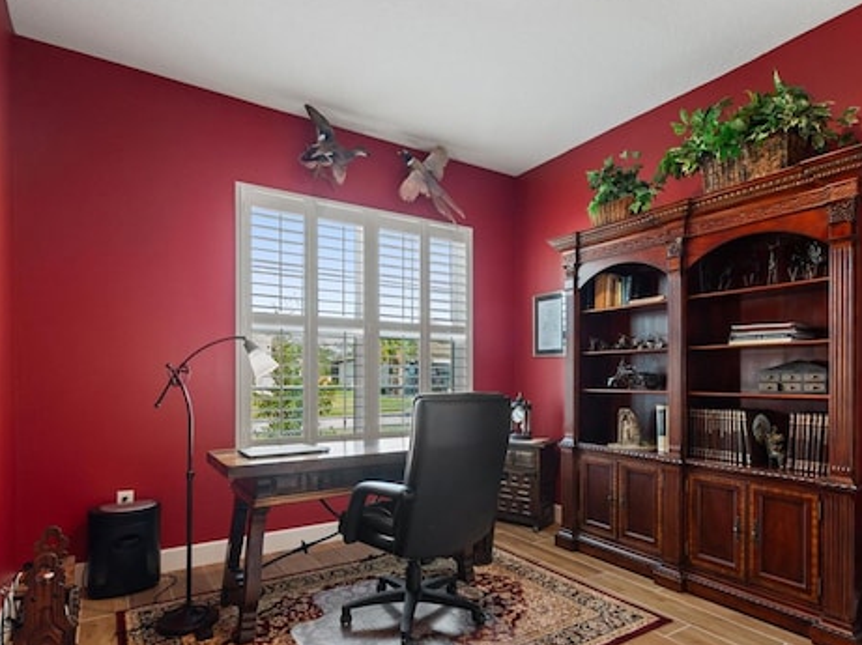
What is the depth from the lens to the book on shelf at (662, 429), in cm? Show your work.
Edges: (661, 404), (663, 453)
Real size parallel to the image plane: about 30.5 cm
Apparent size = sqrt((663 - 661)^2 + (453 - 404)^2) = 49 px
Focal length: about 540 px
Depth = focal length * real size / apparent size = 540 * 30.5 / 49 = 336.1 cm
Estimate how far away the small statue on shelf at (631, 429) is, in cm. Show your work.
Edges: (629, 407), (628, 447)
Real size parallel to the image plane: about 26.5 cm
Apparent size = sqrt((629 - 628)^2 + (447 - 407)^2) = 40 px
Depth = focal length * real size / apparent size = 540 * 26.5 / 40 = 357.8 cm
